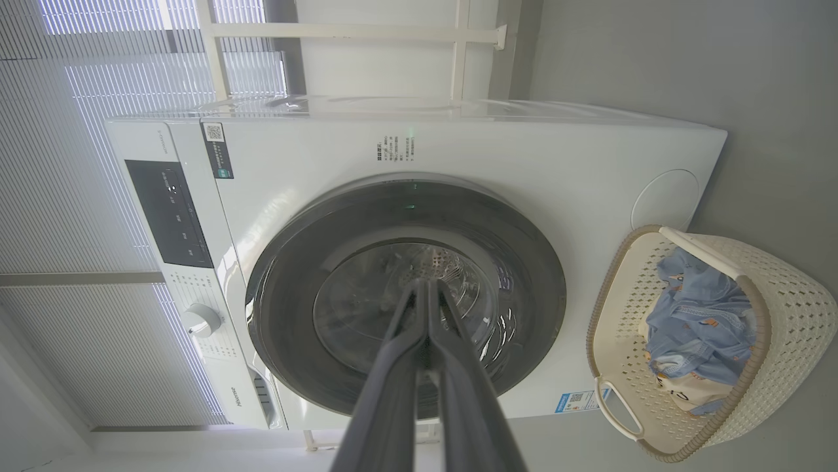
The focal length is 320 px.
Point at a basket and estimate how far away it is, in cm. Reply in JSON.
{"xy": [761, 269], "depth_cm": 33.2}
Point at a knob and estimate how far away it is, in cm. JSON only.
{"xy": [199, 318], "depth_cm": 49.4}
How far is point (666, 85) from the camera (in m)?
0.551
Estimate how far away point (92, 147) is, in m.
1.295
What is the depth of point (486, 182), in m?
0.434
